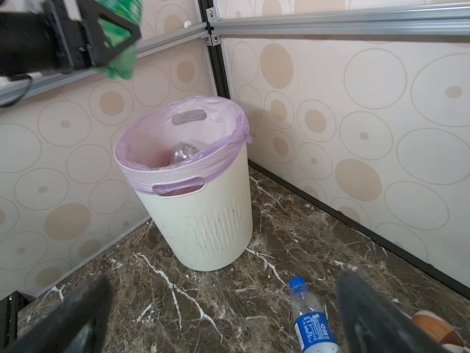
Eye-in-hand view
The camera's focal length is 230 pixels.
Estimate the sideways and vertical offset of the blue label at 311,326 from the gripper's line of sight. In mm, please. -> 142 to the right, 314 down
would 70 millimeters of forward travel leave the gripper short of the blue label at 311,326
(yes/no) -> Yes
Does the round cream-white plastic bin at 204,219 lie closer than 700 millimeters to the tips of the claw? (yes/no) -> Yes
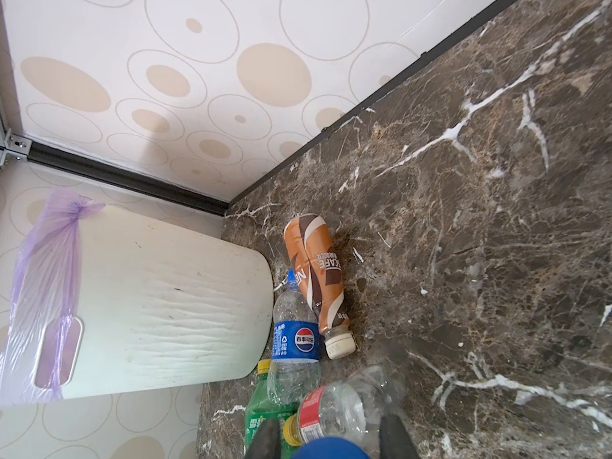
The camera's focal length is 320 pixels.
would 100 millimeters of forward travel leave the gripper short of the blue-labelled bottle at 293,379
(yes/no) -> Yes
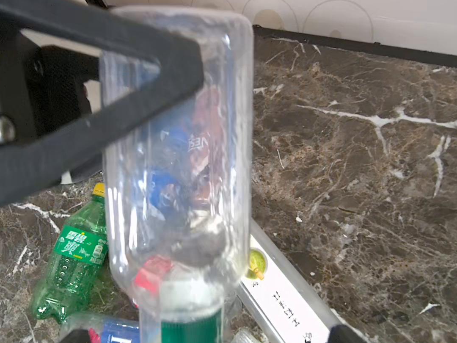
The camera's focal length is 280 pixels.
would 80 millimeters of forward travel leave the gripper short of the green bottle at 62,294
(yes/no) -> Yes
